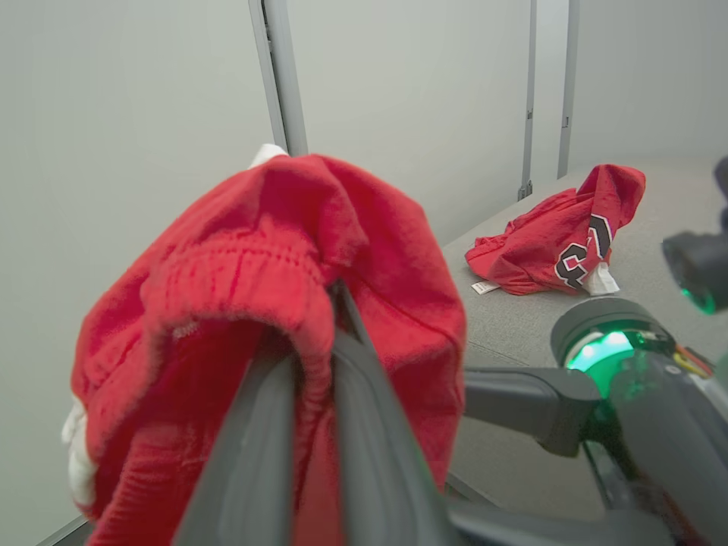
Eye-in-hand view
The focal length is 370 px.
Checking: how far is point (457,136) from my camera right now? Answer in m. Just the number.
1.130
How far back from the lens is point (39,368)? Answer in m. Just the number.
0.485
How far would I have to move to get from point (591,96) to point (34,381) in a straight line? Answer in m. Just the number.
1.660
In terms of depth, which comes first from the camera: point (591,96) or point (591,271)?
point (591,271)
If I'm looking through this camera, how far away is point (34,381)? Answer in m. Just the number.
0.483
